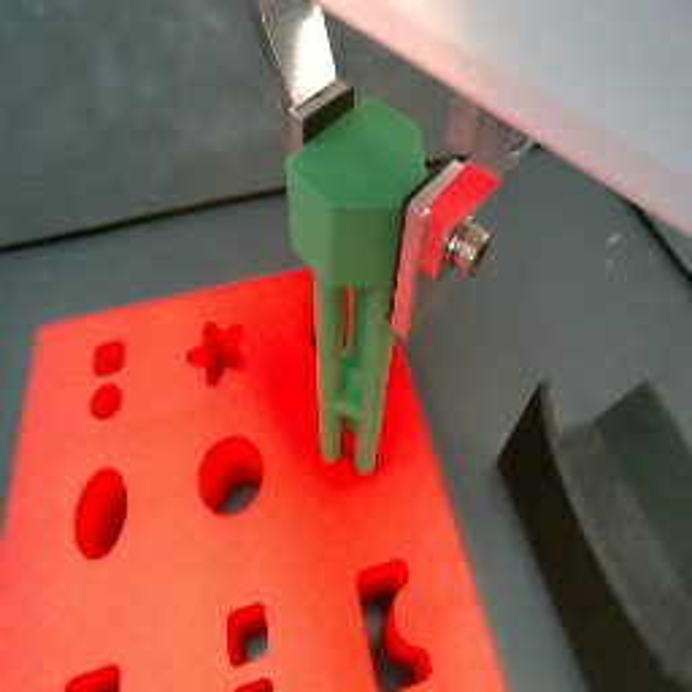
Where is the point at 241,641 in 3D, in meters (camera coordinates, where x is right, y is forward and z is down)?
(-0.052, 0.226, 0.118)

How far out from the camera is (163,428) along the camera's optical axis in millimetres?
246

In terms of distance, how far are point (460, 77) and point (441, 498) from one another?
0.607ft

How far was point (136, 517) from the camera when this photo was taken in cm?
22.2

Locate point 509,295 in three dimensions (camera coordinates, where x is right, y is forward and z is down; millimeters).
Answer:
(149, 366, -34)

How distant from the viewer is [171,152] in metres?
0.388

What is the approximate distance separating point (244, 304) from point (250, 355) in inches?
1.30

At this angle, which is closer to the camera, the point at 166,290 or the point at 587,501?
the point at 587,501

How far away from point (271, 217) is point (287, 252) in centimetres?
4.0

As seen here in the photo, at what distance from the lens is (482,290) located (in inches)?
14.48

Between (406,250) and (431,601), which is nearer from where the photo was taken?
(406,250)

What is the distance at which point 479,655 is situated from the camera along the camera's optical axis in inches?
7.68

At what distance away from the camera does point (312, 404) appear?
25.5cm

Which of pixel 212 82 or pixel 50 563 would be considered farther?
pixel 212 82

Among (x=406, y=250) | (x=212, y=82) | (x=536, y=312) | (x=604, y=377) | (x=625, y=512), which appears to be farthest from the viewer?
(x=212, y=82)

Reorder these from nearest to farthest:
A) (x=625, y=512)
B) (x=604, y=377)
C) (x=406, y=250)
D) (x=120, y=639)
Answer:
(x=406, y=250)
(x=120, y=639)
(x=625, y=512)
(x=604, y=377)

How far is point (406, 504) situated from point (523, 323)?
0.618 feet

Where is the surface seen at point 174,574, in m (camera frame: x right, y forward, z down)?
(-0.082, 0.210, 0.084)

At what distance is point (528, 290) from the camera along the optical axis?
369mm

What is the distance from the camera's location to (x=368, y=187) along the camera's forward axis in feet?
0.378

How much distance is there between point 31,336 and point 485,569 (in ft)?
1.192

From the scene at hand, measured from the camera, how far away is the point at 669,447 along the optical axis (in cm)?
26.7

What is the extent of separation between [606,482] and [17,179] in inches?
19.75
